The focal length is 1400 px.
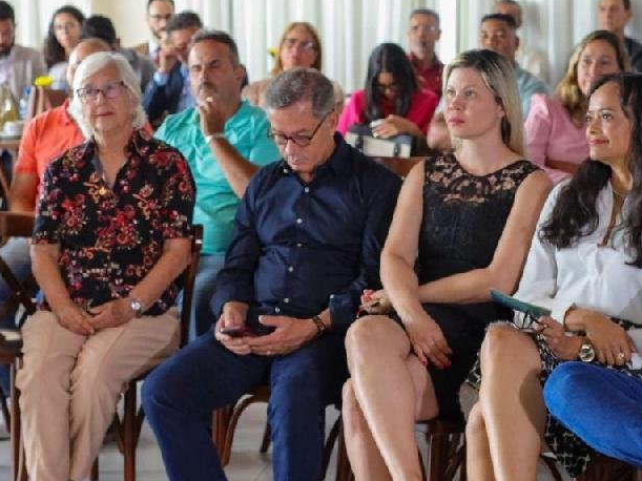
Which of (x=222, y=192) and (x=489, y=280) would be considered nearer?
(x=489, y=280)

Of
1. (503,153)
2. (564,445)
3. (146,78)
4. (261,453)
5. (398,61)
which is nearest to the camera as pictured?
(564,445)

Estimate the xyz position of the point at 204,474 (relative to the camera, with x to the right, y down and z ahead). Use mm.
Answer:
(-265, 530, 3167)

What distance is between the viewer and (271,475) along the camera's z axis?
3.85 metres

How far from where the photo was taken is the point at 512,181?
3.25m

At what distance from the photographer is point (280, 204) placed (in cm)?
345

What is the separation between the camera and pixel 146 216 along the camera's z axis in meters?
3.51

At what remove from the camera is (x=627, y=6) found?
7595mm

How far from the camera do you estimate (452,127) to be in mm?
3274

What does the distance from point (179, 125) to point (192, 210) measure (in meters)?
0.77

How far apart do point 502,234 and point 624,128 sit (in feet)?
1.21

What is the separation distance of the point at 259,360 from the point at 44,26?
6.34 meters

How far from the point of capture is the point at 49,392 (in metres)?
3.35

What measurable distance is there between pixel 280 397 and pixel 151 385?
31 centimetres

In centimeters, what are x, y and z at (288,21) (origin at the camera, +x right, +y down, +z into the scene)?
(-20, -133, 847)

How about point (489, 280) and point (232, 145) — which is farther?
point (232, 145)

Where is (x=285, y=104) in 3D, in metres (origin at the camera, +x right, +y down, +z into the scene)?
(-0.09, -0.33, 3.38)

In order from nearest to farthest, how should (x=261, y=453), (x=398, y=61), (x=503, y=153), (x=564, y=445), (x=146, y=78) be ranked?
(x=564, y=445) → (x=503, y=153) → (x=261, y=453) → (x=398, y=61) → (x=146, y=78)

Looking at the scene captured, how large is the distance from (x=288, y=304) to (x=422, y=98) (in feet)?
8.99

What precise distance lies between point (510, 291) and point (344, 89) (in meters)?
5.37

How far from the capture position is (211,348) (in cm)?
327

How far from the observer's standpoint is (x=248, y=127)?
426 cm
